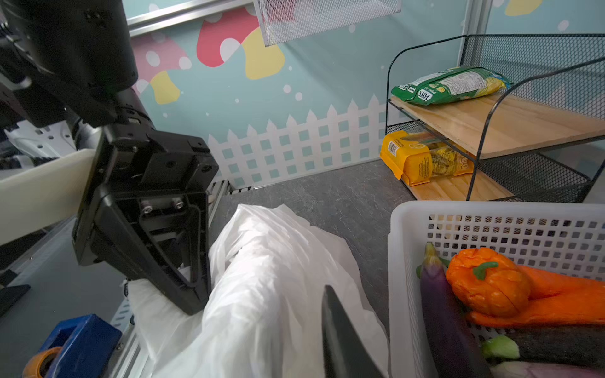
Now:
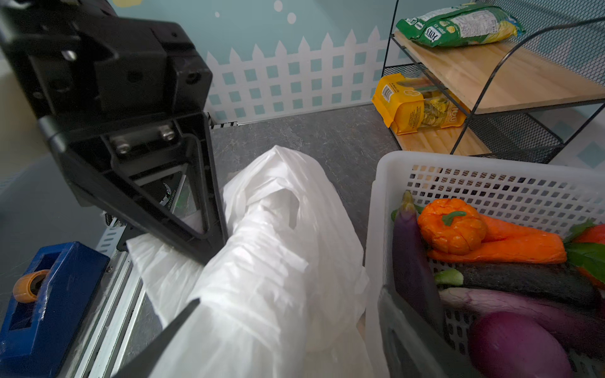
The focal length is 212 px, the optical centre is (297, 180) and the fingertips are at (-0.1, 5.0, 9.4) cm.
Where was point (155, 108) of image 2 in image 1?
[174, 185]
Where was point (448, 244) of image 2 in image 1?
[487, 303]
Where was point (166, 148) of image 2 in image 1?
[175, 213]
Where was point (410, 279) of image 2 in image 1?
[449, 351]
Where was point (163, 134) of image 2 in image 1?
[174, 204]
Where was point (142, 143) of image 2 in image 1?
[158, 209]
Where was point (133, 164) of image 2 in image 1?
[151, 221]
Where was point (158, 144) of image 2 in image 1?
[169, 210]
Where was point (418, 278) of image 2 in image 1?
[460, 349]
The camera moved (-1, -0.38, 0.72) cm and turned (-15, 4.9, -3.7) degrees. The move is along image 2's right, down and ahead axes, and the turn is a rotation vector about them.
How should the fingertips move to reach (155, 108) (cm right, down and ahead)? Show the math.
In image 1: (174, 185)
Lens distortion: small
With the camera's turn undone = (174, 185) rotated by (15, -4.9, 3.7) degrees = (145, 118)
Disparity in x = 145 − 155 = -10 px
Pixels from centre = 145 − 297 = -152 px
Depth = (focal length × move right − pixels from centre × move ahead) / disparity = (212 × (-1) − (-152) × 0.72) / (-10) = (-212 − (-109.44)) / (-10) = -102.56 / (-10) = 10.3 cm
Right of the camera ≈ -6.9 cm
Down from the camera ≈ -3.3 cm
Offset = (right, down, depth) − fingertips = (-6.9, -3.3, 10.3) − (-0.1, 5.0, 9.4) = (-6.8, -8.3, 0.9) cm
Between the fingers? no
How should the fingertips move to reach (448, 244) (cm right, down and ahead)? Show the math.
In image 1: (487, 303)
Lens distortion: small, but non-square pixels can throw off triangulation
Estimated depth ≈ 26.2 cm
Right of the camera ≈ 18.7 cm
Down from the camera ≈ 7.4 cm
Offset = (right, down, depth) − fingertips = (18.7, 7.4, 26.2) − (-0.1, 5.0, 9.4) = (18.8, 2.4, 16.8) cm
Between the fingers? no
